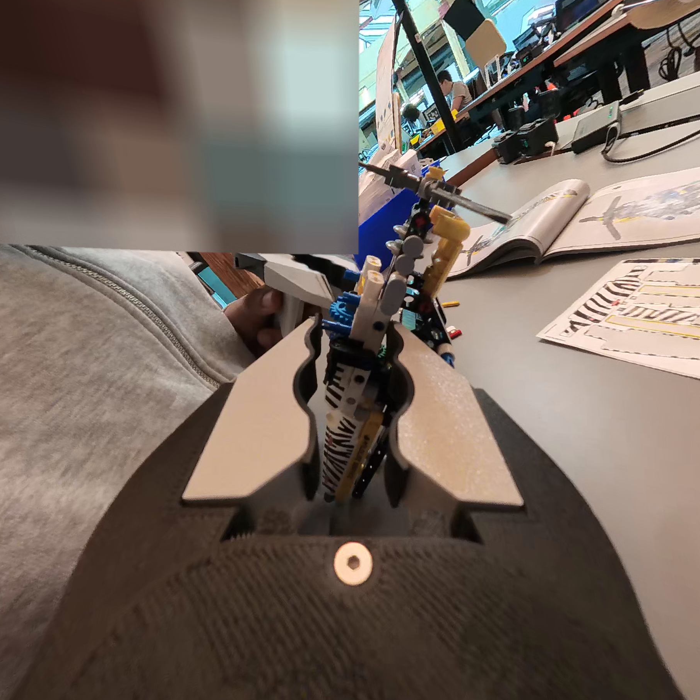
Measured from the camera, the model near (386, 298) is 13 centimetres away.
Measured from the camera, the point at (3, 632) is 9 centimetres away.
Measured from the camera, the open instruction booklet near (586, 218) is 32 centimetres away.
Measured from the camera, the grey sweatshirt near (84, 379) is 13 centimetres away.
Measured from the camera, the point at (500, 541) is 6 centimetres away.
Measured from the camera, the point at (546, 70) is 188 centimetres away.
